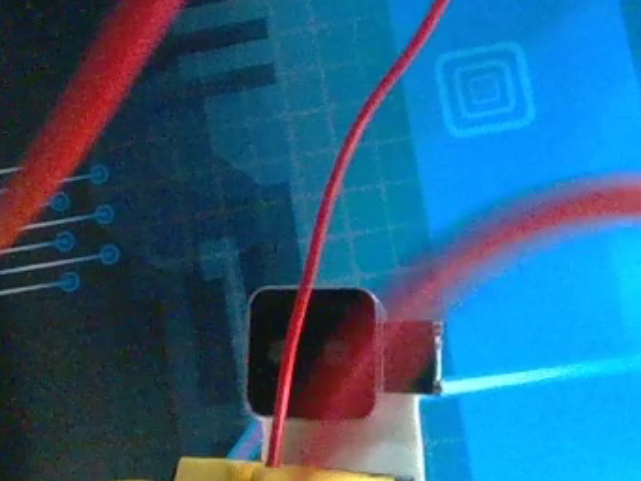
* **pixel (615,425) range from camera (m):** 0.618
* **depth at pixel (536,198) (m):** 0.640
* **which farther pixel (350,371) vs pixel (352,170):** pixel (352,170)
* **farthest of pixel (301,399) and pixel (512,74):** pixel (512,74)
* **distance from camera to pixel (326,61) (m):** 0.654
